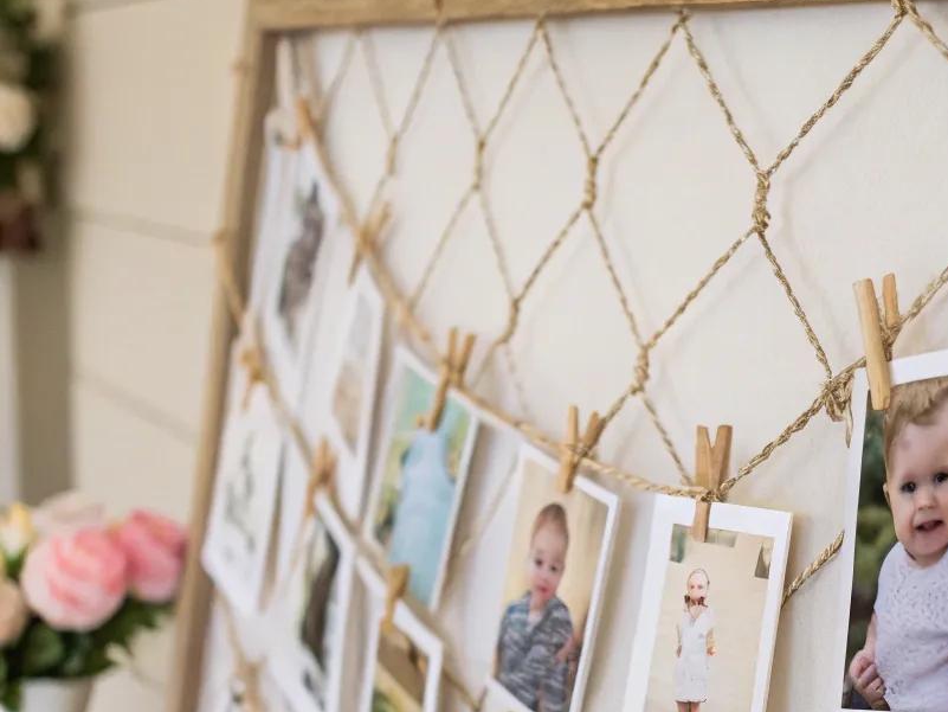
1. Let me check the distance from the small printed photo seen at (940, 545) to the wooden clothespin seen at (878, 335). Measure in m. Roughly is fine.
About 0.06 metres.
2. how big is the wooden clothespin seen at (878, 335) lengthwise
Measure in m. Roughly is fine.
About 0.04 metres.
